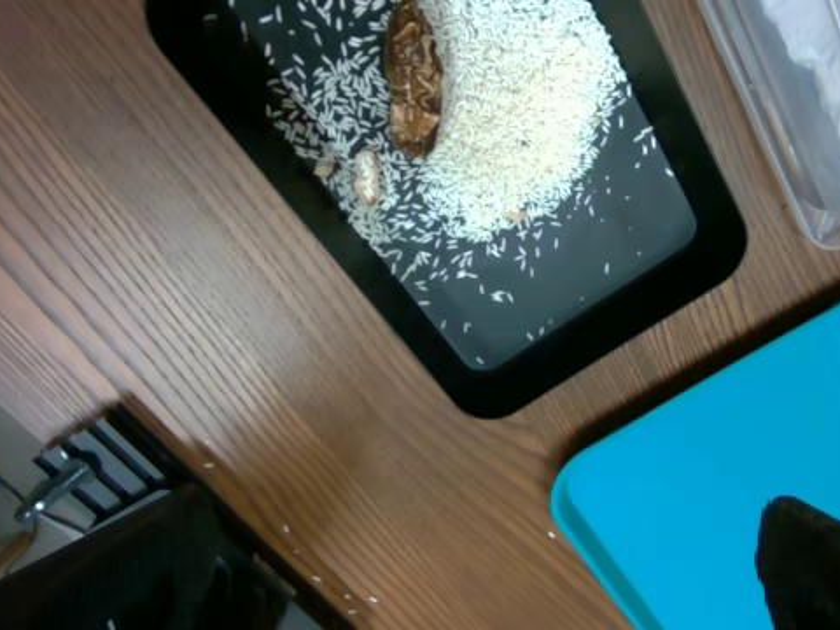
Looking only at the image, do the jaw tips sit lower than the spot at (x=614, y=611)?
no
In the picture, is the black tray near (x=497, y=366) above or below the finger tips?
above
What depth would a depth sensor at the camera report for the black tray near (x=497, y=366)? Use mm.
357 mm
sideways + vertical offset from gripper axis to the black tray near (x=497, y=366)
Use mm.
right: 5 mm, then down: 113 mm
